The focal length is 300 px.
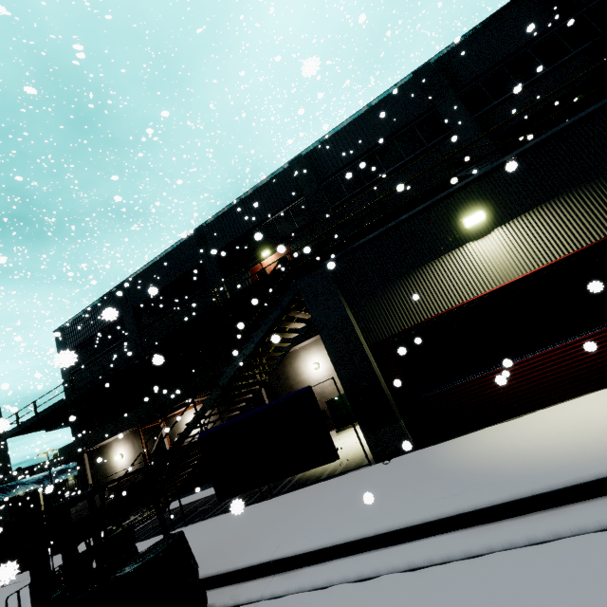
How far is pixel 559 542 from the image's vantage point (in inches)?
115

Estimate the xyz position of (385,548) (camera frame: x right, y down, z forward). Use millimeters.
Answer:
(1046, 3127, 3871)

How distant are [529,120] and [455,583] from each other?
1792 cm

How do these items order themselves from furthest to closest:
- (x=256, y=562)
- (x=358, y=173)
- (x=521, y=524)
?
(x=358, y=173) → (x=256, y=562) → (x=521, y=524)

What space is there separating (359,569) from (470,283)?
5843 millimetres

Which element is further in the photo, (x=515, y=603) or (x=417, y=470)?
(x=417, y=470)

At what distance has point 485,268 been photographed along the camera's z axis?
686 centimetres

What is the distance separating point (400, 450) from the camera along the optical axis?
6902mm

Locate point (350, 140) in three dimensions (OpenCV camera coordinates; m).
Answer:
(2.67, -9.24, 17.25)

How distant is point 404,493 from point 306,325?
7346mm

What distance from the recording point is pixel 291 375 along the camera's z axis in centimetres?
1700

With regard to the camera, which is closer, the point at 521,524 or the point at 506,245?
the point at 521,524

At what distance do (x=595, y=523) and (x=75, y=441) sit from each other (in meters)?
27.4

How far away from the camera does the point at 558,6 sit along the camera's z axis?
13609mm

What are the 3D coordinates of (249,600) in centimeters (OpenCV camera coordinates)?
(-73, 403, 411)

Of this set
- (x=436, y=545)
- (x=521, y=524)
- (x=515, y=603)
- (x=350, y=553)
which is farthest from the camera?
(x=350, y=553)

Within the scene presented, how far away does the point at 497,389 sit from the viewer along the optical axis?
6.51 meters

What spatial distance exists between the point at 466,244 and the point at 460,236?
225 mm

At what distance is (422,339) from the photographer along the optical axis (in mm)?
7320

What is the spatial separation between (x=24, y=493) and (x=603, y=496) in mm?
67650

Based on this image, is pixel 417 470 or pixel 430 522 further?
pixel 417 470

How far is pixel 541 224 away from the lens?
21.5 feet

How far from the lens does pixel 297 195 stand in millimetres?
18188
